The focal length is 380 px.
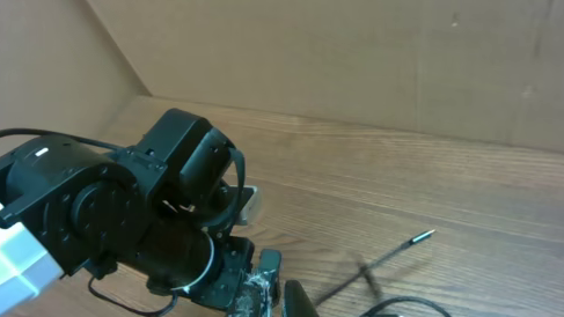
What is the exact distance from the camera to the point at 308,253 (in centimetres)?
58.5

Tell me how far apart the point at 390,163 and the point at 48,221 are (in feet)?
1.775

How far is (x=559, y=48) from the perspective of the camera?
0.443 m

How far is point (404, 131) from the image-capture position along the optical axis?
676mm

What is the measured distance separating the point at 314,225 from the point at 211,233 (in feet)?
0.946

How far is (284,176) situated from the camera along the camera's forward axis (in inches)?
27.30

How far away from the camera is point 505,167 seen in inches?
22.74

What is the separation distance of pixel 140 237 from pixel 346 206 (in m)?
0.413

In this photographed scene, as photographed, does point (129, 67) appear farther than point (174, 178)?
Yes

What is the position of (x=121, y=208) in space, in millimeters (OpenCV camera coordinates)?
(-103, 32, 238)

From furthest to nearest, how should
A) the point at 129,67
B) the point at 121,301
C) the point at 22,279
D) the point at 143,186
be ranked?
the point at 129,67, the point at 121,301, the point at 143,186, the point at 22,279

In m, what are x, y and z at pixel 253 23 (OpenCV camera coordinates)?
(-0.049, -0.227, 0.633)

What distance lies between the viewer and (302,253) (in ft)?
1.932

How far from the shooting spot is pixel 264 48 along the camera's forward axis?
665 mm

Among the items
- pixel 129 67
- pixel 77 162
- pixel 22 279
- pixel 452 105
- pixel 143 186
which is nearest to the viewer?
pixel 22 279

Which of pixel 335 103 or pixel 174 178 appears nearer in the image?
pixel 174 178

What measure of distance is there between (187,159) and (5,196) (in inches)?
4.63

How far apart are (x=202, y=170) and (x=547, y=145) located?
534mm

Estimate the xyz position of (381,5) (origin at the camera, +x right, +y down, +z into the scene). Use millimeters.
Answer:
(133, -205, 502)

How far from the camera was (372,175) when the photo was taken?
2.099ft

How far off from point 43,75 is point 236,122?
1.415ft

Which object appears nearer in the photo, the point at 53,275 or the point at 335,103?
the point at 53,275

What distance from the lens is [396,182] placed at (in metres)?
0.618
